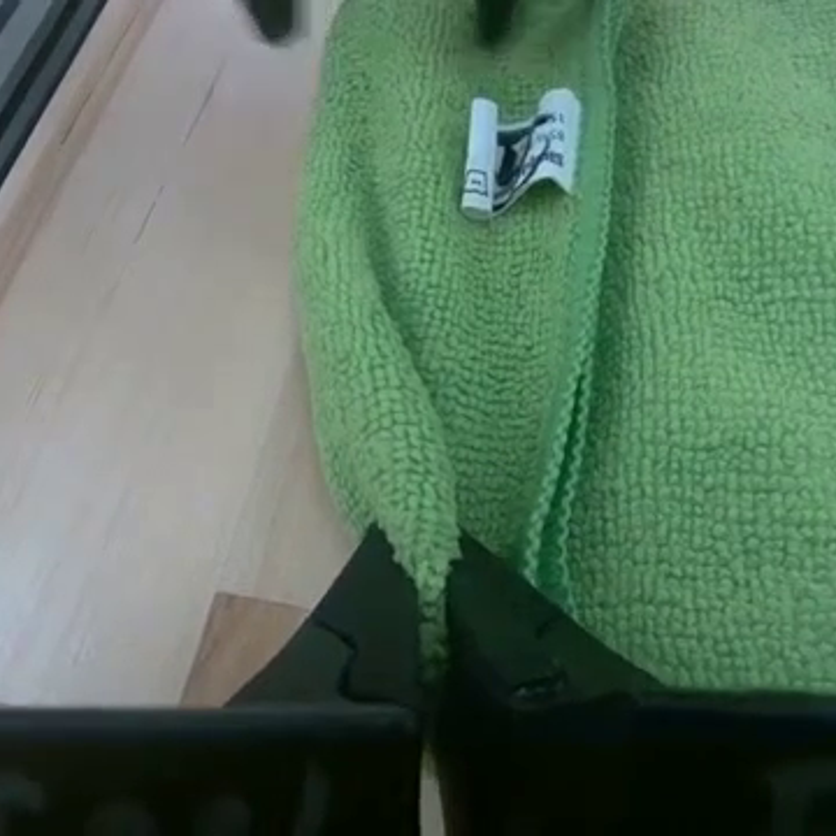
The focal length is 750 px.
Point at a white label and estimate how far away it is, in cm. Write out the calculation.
Location: (523, 152)
Endpoints: (467, 148), (575, 160)
Size in pixels = sqrt((575 - 467)^2 + (160 - 148)^2) = 109 px
Physical size ≈ 2.0 cm
Depth = focal length * physical size / size in pixels = 750 * 2.0 / 109 = 13.8 cm
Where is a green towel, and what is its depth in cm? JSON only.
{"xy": [700, 379], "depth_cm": 11.0}
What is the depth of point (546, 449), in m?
0.110
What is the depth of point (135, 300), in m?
0.166
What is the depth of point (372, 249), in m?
0.135
